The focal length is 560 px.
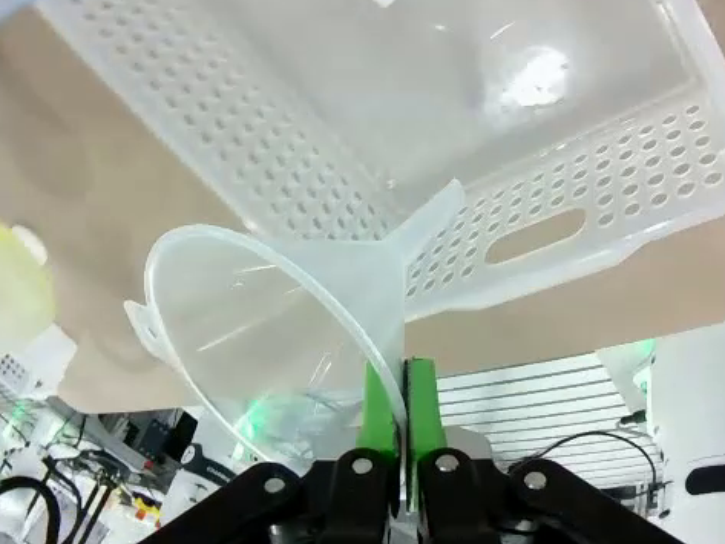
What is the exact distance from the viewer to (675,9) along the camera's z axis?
5.56 inches

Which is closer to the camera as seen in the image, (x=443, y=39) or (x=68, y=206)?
(x=443, y=39)

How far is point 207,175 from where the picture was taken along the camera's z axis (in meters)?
0.251

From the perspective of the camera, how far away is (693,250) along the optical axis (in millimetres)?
278

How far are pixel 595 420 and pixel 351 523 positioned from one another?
0.673m

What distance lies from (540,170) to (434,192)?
6.5 centimetres

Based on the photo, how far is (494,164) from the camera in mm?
288

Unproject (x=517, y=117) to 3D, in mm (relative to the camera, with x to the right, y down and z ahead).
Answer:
(77, -77, 264)

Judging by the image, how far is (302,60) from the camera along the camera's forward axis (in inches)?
11.02

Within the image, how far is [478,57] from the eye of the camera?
0.247 m

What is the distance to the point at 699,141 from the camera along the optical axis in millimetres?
199

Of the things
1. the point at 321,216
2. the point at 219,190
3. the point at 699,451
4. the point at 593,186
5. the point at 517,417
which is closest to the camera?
the point at 593,186

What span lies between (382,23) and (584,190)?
0.411 feet

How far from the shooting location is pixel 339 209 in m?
0.301

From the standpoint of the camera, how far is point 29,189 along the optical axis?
0.454 metres

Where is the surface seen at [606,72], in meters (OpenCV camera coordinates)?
(0.113, -0.092, 0.230)

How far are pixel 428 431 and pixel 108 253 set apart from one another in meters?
0.444

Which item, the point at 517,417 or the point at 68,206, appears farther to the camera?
the point at 517,417

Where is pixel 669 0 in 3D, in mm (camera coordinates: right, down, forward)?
(96, -85, 142)

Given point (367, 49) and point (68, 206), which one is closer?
point (367, 49)

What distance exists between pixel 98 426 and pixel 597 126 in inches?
75.08

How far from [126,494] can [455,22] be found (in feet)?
7.236

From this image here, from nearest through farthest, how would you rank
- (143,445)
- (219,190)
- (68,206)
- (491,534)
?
(491,534)
(219,190)
(68,206)
(143,445)
